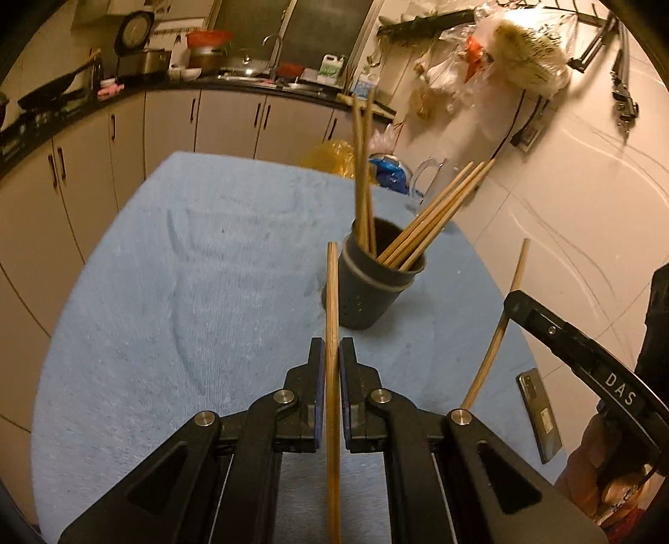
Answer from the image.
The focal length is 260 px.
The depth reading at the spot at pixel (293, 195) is 17.1 inches.
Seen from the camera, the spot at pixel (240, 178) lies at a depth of 16.7 inches.
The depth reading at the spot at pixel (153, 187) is 13.1 inches.
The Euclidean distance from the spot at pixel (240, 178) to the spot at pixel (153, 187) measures 6.4 inches.
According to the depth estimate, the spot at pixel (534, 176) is 18.6 inches from the camera.
